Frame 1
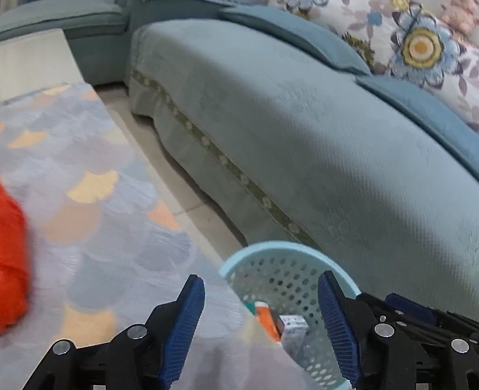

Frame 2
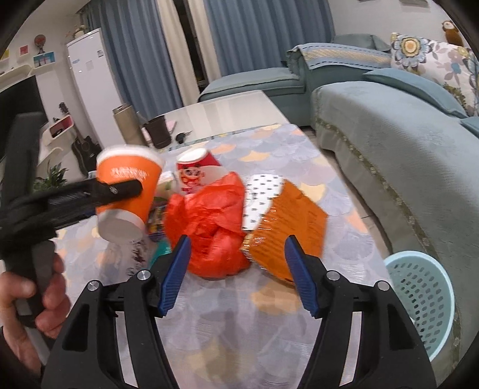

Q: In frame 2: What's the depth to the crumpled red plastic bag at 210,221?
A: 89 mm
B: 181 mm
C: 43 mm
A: B
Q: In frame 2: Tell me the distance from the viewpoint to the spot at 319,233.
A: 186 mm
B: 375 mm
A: A
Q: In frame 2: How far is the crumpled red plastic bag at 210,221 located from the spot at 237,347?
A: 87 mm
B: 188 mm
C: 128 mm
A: C
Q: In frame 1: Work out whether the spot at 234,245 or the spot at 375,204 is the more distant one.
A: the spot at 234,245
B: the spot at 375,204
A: A
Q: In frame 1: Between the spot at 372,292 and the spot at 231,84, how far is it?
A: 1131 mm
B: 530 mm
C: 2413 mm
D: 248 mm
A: B
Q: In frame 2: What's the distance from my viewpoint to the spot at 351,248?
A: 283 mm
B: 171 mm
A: B
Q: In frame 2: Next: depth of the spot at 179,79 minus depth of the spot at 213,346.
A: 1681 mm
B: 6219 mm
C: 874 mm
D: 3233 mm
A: A
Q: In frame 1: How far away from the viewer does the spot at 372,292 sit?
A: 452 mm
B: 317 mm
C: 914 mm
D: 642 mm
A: A
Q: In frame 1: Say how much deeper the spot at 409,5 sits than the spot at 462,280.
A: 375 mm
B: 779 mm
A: A
